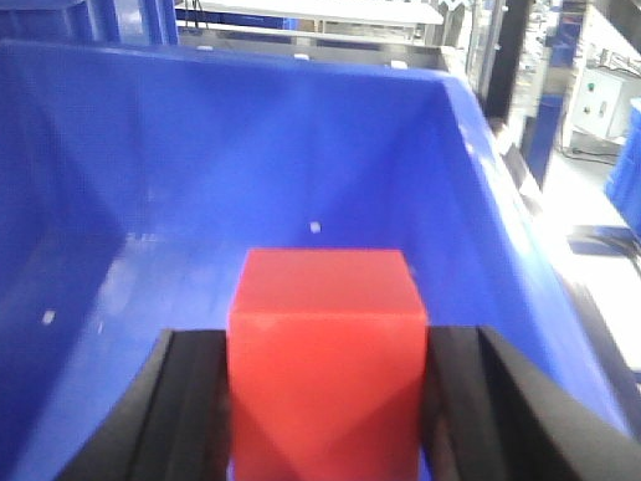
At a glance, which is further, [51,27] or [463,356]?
[51,27]

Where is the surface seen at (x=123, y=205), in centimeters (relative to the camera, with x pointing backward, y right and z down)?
(-51.4, -16.4, -2.9)

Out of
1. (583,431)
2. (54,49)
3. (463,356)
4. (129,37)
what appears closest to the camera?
(583,431)

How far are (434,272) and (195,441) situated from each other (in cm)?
36.3

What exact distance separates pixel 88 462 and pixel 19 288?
1.456 ft

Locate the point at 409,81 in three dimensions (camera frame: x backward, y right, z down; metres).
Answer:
(-0.448, 0.065, -0.117)

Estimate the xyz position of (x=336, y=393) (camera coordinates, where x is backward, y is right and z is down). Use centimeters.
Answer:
(-10.8, 0.3, 2.6)

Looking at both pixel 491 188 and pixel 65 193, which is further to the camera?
pixel 65 193

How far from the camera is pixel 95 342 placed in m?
0.44

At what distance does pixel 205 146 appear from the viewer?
480 mm

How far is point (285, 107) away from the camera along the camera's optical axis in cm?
46.0

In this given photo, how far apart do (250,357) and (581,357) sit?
172 mm

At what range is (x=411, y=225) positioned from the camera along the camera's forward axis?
0.50 meters

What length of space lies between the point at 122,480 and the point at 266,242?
1.502 ft

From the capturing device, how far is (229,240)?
530 mm

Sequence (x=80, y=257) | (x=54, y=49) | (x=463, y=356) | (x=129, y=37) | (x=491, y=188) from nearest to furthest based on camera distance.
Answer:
(x=463, y=356), (x=491, y=188), (x=54, y=49), (x=80, y=257), (x=129, y=37)

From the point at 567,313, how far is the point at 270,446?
0.18 metres

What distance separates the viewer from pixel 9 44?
440 mm

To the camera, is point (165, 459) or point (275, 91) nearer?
point (165, 459)

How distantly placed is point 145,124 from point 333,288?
39.8cm

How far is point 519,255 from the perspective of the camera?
0.28 metres

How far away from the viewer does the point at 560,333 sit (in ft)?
0.80

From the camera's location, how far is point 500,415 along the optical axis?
0.09 metres
